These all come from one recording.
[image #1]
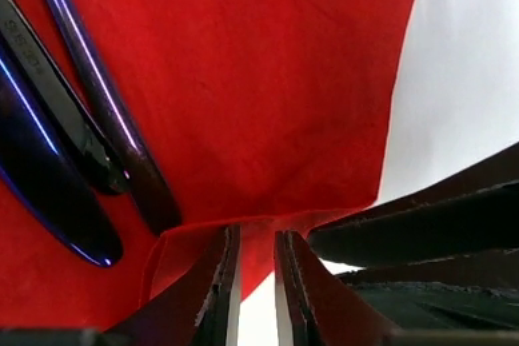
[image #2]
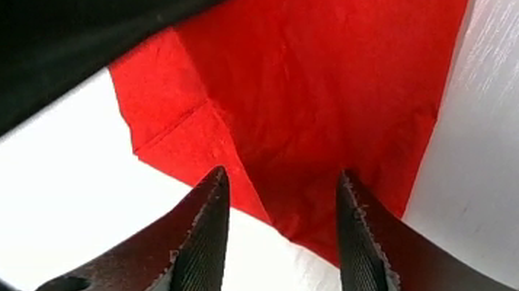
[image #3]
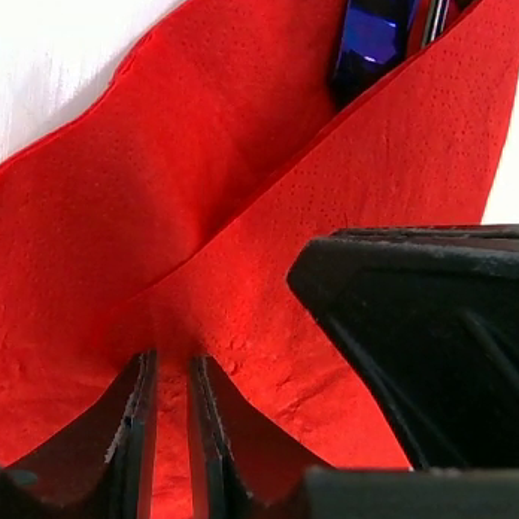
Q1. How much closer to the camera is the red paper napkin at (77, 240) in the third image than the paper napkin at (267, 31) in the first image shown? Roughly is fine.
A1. 3 centimetres

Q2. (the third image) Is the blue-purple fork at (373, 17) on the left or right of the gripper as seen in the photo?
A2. Right

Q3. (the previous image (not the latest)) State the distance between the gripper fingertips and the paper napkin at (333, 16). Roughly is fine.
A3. Approx. 5 centimetres

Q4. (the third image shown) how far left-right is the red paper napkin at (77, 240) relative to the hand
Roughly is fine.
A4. 2 centimetres to the left

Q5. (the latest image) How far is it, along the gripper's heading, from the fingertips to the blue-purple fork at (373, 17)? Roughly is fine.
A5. Approx. 6 centimetres

